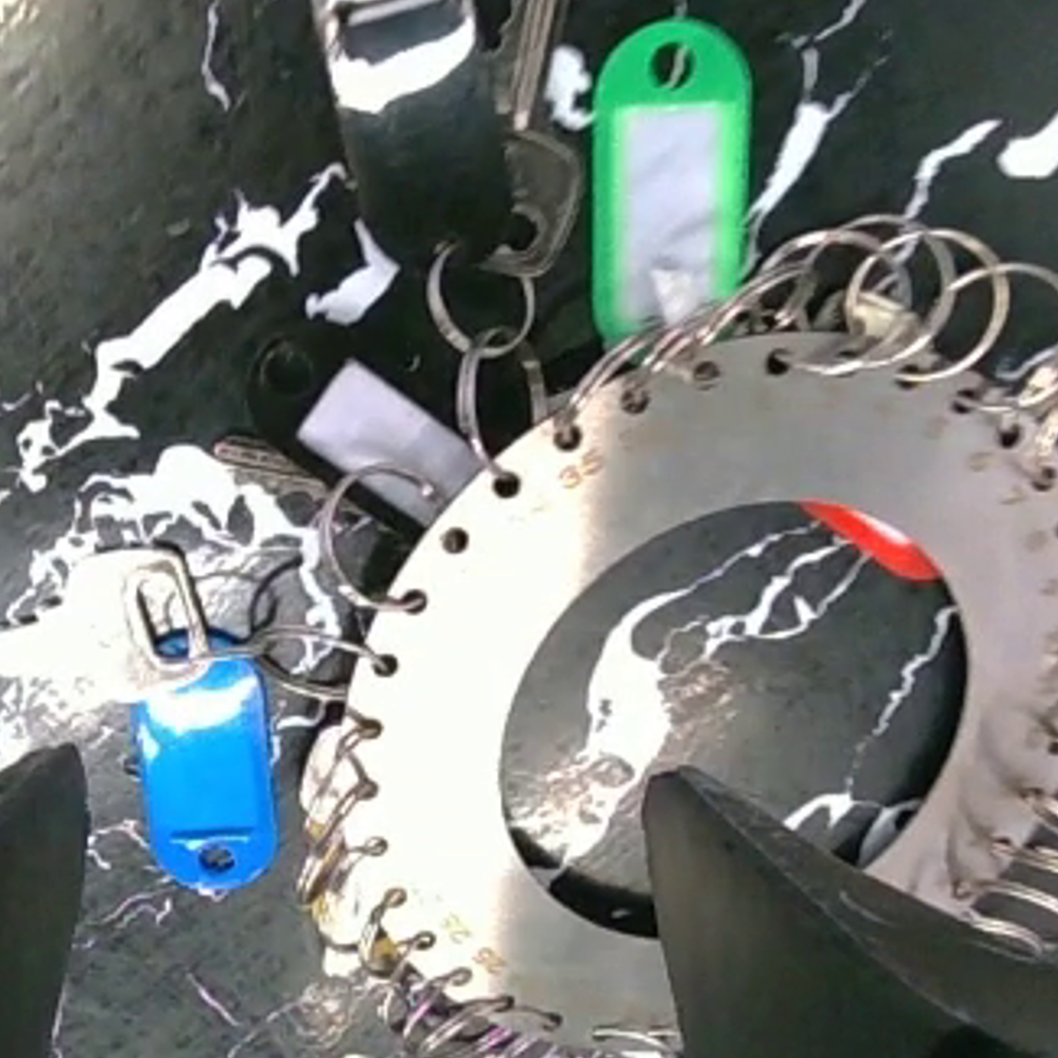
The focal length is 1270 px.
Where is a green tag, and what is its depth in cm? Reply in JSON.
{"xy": [678, 86], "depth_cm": 18.1}
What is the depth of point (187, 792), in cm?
21.6
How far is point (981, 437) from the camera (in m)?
0.205
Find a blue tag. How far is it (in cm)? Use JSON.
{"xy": [206, 756], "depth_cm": 21.3}
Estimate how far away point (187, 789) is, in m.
0.215
